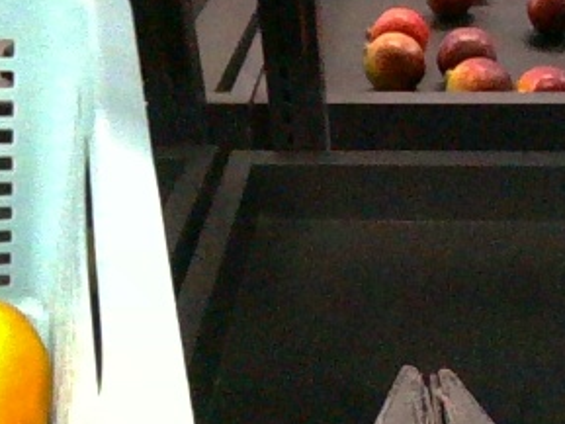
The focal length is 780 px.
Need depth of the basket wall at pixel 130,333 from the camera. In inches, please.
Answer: The depth is 8.2 in.
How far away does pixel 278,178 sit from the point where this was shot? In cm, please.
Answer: Roughly 80.3 cm.
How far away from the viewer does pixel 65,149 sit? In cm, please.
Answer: Looks like 36.2 cm.
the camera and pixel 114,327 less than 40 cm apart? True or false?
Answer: true
